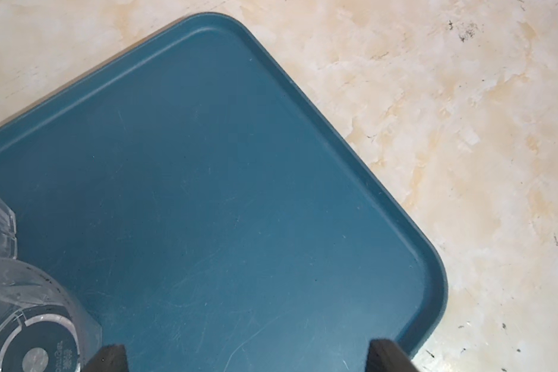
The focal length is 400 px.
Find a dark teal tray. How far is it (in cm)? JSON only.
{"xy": [184, 188], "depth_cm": 27.3}
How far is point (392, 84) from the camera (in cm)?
33.4
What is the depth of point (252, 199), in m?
0.277
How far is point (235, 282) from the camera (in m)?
0.256
